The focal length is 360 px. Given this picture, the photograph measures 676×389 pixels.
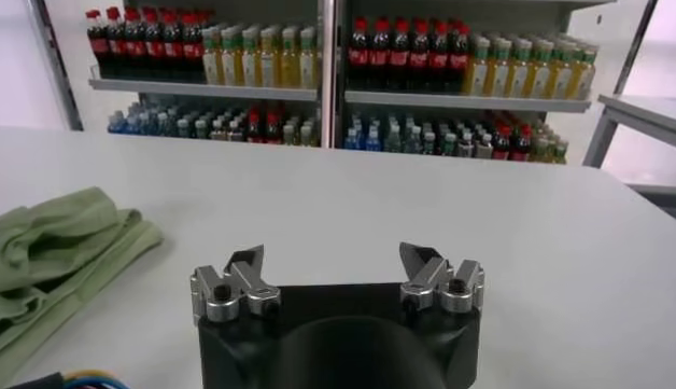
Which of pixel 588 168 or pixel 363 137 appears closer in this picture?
pixel 588 168

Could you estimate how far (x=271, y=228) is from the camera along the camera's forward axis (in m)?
0.373

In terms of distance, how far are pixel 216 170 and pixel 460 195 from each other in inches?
12.79

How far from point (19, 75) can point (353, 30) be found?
6.807 ft

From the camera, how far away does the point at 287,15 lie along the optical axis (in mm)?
1512

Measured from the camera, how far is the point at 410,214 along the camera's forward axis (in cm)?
40.7

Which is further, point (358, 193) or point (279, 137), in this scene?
point (279, 137)

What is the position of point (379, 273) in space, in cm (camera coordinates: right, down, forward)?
(3.7, 7.0, 31.8)

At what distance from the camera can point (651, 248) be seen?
1.200 feet

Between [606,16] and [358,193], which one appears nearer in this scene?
[358,193]

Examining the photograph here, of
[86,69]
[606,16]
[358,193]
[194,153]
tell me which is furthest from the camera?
[86,69]

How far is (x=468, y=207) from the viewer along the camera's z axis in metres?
0.427

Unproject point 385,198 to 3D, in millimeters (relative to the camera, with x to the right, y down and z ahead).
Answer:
(59, 5, 439)

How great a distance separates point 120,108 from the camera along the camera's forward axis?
5.459ft

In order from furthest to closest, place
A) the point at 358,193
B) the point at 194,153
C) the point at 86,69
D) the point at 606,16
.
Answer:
the point at 86,69 → the point at 606,16 → the point at 194,153 → the point at 358,193

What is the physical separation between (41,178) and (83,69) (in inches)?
51.53

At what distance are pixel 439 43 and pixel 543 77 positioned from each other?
0.382 metres

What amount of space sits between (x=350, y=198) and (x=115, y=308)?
26.1cm

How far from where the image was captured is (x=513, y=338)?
0.258 metres

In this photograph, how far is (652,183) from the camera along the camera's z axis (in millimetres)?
2002

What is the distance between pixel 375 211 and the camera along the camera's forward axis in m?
0.412

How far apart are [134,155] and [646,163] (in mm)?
2469

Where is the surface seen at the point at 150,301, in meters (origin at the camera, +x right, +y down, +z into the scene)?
(-0.147, 0.083, 0.278)
